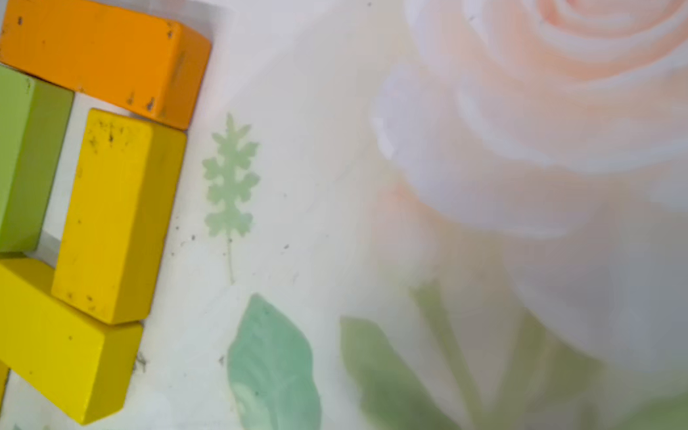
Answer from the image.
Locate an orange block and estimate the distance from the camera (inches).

(102, 50), 5.7 inches

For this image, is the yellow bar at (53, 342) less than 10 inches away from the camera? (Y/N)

Y.

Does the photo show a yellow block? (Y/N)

Y.

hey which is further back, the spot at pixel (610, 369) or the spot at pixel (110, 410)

The spot at pixel (110, 410).

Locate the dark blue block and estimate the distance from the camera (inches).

I can't spot any dark blue block.

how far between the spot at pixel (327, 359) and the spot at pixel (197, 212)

2.4 inches.

